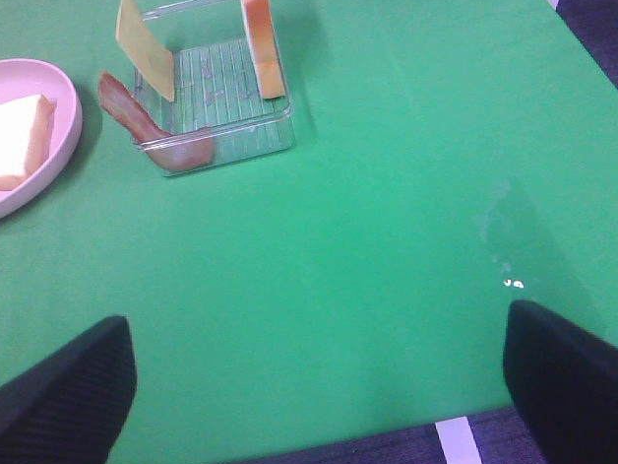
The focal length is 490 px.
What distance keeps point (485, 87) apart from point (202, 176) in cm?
26.3

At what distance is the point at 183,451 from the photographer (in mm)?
313

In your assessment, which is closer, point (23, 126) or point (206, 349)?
point (206, 349)

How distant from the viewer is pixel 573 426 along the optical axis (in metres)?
0.095

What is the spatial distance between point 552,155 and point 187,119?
32.0 cm

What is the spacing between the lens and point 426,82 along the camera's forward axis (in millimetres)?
450

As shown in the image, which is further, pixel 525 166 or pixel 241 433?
pixel 525 166

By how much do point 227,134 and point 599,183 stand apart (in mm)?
288

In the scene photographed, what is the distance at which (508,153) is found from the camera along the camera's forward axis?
1.300ft

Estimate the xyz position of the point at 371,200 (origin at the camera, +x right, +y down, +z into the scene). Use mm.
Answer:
(50, -25, 391)

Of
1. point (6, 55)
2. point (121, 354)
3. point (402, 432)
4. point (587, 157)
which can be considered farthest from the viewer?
point (6, 55)

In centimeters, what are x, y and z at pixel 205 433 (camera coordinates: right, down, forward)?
(-6.5, 12.6, 31.6)

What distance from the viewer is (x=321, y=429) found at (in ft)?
1.012

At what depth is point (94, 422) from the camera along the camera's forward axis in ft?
0.334

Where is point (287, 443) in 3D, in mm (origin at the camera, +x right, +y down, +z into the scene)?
(-13, 129, 307)

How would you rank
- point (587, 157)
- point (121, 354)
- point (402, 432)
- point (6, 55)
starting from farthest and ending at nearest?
point (6, 55)
point (587, 157)
point (402, 432)
point (121, 354)

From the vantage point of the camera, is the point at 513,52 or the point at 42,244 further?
the point at 513,52

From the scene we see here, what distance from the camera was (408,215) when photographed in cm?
37.8

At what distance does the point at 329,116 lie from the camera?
1.457 feet

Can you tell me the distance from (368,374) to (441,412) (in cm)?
4.8

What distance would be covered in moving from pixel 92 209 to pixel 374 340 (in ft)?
0.865

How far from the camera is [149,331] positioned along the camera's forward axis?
1.176 ft

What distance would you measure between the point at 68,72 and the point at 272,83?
0.243 metres
